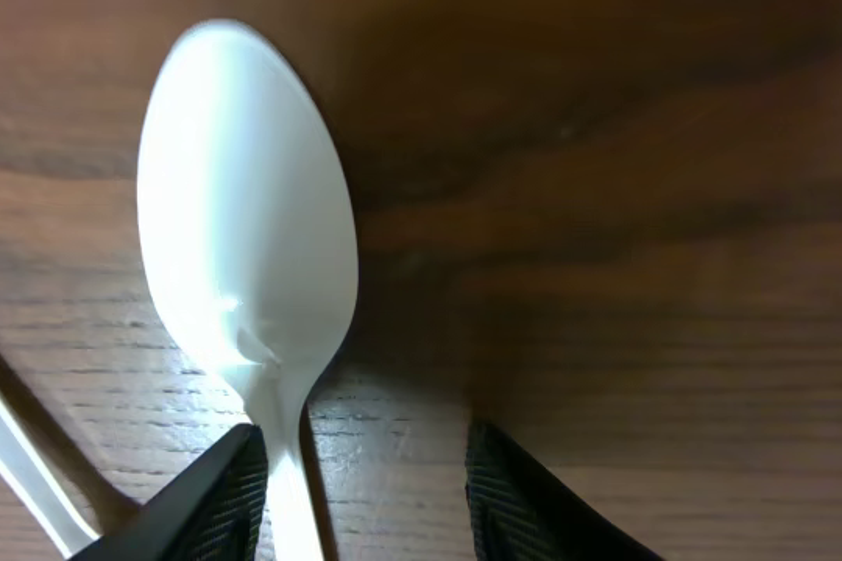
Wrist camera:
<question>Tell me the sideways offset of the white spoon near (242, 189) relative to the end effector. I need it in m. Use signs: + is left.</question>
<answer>+0.018</answer>
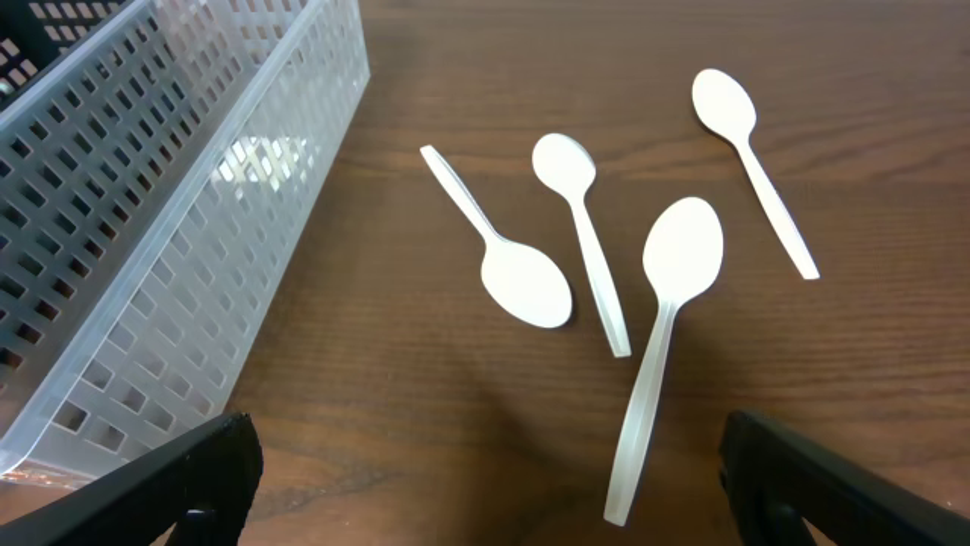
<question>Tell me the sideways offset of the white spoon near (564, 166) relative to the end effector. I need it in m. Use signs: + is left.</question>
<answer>-0.051</answer>
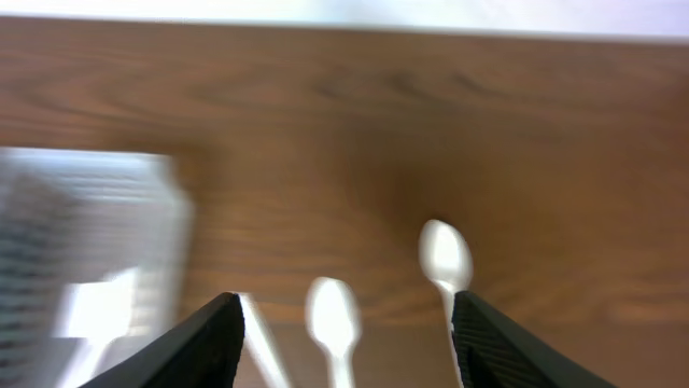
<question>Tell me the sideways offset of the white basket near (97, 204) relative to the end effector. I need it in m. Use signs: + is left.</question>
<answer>+0.242</answer>
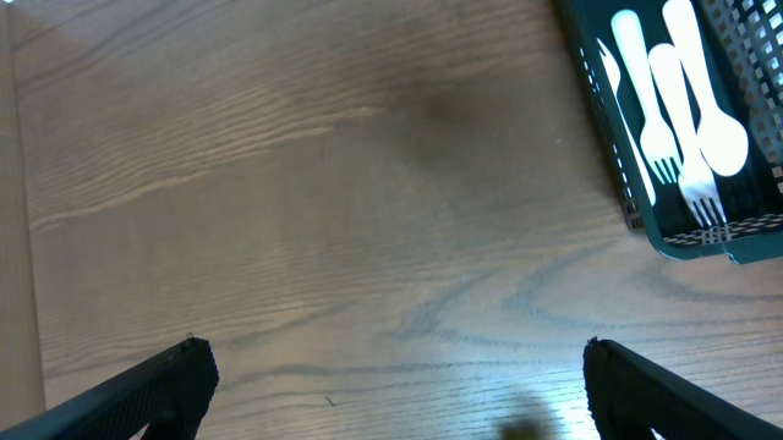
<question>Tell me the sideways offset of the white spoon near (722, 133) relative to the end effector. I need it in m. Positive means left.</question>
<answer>-0.269</answer>
